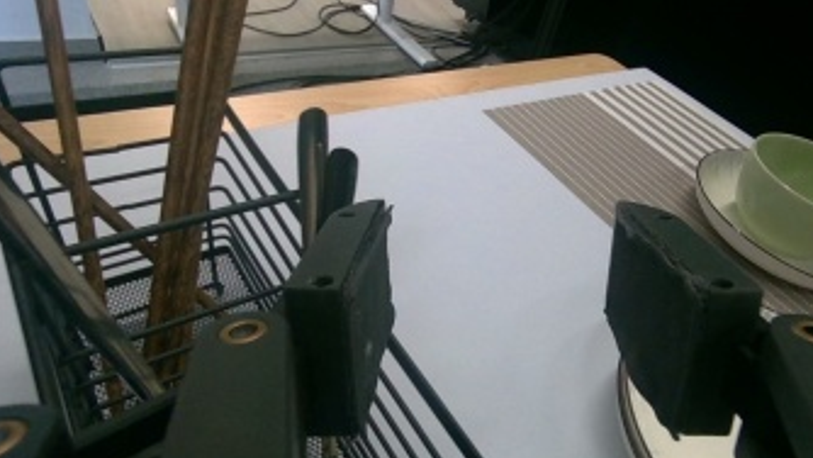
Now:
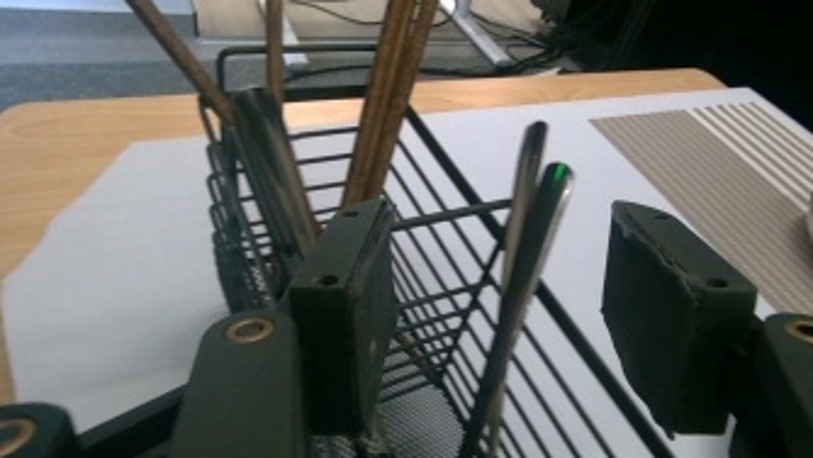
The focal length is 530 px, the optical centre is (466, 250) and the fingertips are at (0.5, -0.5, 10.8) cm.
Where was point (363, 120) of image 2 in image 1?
[177, 126]
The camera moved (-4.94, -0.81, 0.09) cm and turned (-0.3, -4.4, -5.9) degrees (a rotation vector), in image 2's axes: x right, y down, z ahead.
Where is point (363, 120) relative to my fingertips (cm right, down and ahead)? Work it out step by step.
In image 1: (177, 126)
Lens distortion: small
Without the rotation = (177, 126) rotated by (0.3, 4.4, 5.9) degrees = (241, 102)
Shift in x = 241 - 363 = -122 px
Pixels from centre = 241 - 466 = -225 px
Depth = (focal length · move right - pixels from centre · move ahead) / shift = (530 · (-4.94) - (-225) · 0.09) / (-122) = (-2618.2 - (-20.25)) / (-122) = -2597.95 / (-122) = 21.3 cm
Right of the camera = (x - centre x) · depth / focal length = (363 - 466) · 21.3 / 530 = -4.1 cm
Down from the camera = (y - centre y) · depth / focal length = (120 - 250) · 21.3 / 530 = -5.2 cm
From the fingertips = (right, down, depth) - fingertips = (-4.1, -5.2, 21.3) - (0.5, -0.5, 10.8) = (-4.6, -4.7, 10.5) cm
If I closed now, would that point be between the fingertips? no
